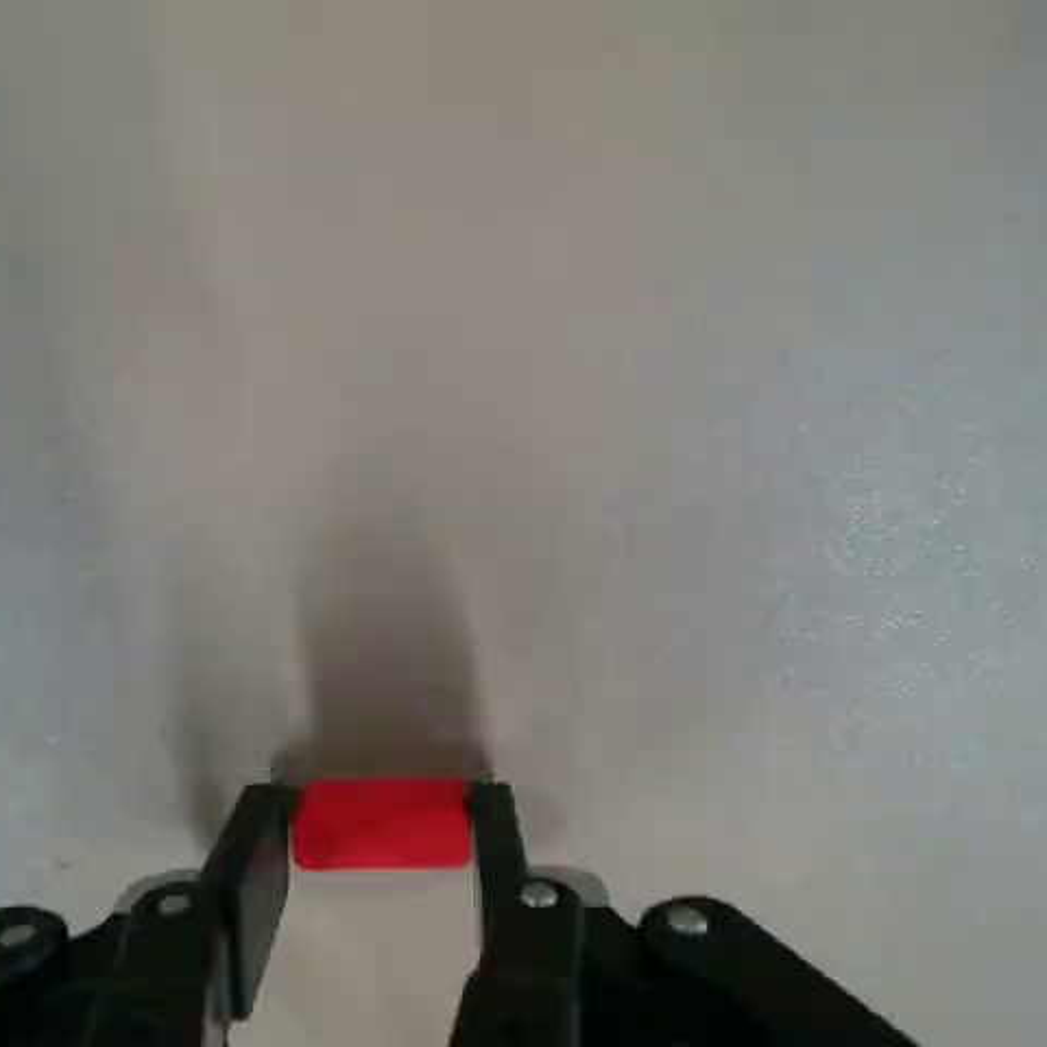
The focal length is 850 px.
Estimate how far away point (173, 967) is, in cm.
9.3
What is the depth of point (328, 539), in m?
0.151
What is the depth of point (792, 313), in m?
0.142
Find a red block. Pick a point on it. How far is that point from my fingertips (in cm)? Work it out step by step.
Where the fingertips would meet: pixel (384, 823), depth ≈ 15.6 cm
Red block: pixel (356, 823), depth ≈ 14.7 cm
Forward = object depth − fingertip depth = 14.7 − 15.6 = -0.9 cm
Right of the fingertips ≈ -0.4 cm
Down from the fingertips ≈ -0.3 cm
Total distance = √(forward² + right² + down²) = √((-0.9)² + (-0.4)² + (-0.3)²) = 1.0 cm
